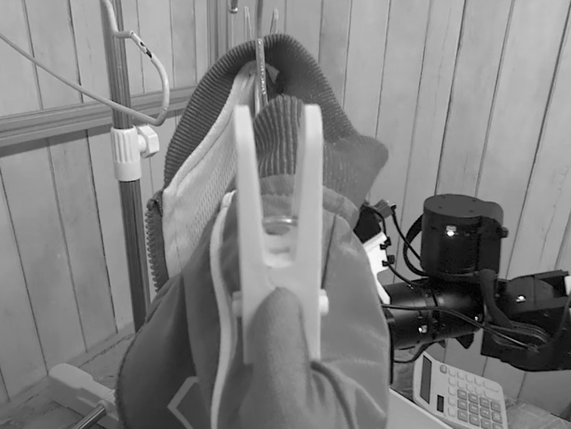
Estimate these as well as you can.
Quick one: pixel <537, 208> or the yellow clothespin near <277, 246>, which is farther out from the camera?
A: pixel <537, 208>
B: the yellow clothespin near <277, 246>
A: pixel <537, 208>
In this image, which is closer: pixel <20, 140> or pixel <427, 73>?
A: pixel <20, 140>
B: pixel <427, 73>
A: pixel <20, 140>
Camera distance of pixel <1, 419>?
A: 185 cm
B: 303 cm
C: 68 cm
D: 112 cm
C: 68 cm
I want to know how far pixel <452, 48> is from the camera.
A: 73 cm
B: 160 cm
A: 73 cm
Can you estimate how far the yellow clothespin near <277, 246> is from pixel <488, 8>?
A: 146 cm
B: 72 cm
B: 72 cm
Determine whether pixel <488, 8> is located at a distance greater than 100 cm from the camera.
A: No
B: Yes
A: No
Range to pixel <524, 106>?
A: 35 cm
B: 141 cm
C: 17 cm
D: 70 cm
D: 70 cm
